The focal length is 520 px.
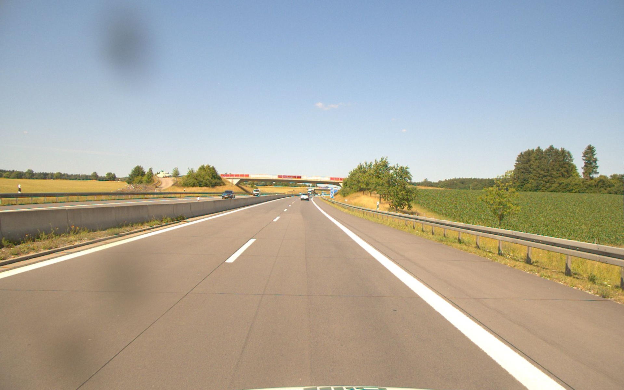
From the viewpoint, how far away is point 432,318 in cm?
658

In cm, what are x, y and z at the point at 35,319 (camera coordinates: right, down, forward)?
(-335, 145, 624)

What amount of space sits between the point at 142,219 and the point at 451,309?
58.6ft

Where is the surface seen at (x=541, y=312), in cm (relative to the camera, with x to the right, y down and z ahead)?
(302, 155, 706)

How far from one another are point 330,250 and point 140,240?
5939 mm

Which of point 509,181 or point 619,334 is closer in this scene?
point 619,334

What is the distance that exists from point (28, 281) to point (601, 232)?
60974 millimetres

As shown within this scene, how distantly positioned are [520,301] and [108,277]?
6.85m

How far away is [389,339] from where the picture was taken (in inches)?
228

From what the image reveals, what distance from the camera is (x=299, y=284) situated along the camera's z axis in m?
8.93

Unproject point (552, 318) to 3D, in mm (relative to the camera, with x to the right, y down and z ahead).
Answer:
(3000, 1546, 6698)

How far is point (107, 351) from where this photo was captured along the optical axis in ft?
16.4

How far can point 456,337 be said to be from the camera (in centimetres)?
590

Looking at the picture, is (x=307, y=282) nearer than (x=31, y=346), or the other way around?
(x=31, y=346)

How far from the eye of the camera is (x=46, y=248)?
13111 millimetres

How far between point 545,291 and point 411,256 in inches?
197

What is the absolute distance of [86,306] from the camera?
6999mm

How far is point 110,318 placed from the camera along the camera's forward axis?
250 inches

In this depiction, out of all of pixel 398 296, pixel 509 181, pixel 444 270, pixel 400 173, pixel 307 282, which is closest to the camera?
pixel 398 296

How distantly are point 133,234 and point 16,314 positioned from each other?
40.7ft

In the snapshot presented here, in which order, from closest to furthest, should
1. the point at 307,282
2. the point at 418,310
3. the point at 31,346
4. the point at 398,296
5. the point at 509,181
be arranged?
the point at 31,346
the point at 418,310
the point at 398,296
the point at 307,282
the point at 509,181

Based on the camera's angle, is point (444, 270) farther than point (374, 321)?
Yes

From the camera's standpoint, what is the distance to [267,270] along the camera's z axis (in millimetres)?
10360
